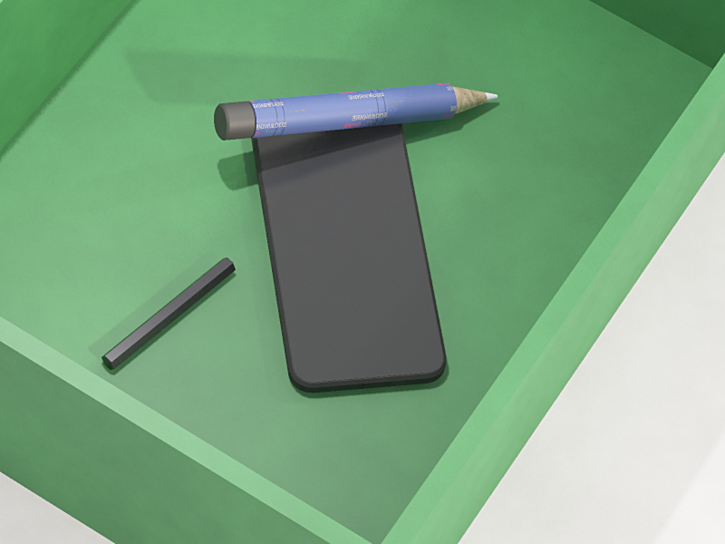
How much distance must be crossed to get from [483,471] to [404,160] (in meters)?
0.203

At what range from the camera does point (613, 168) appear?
1.368 m

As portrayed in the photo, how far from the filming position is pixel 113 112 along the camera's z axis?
1354mm

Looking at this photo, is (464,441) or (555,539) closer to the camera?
(464,441)

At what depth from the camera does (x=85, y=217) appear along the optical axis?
132.1 cm

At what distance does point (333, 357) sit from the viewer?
128.6cm

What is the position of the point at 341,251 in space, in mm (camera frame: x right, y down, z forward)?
(-10, -10, 1316)

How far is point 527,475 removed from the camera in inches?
50.28

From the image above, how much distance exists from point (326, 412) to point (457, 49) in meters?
0.221

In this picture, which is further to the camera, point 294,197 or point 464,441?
point 294,197

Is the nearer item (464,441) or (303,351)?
(464,441)

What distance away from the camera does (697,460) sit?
4.235 ft

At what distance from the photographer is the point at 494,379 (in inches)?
51.12

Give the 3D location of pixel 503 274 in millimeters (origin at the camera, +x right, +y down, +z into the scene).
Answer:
(68, 1, 1329)

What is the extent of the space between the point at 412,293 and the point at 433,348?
3.1 cm

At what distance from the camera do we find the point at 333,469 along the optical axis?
126.5cm

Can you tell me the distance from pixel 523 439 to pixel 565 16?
25.5 cm
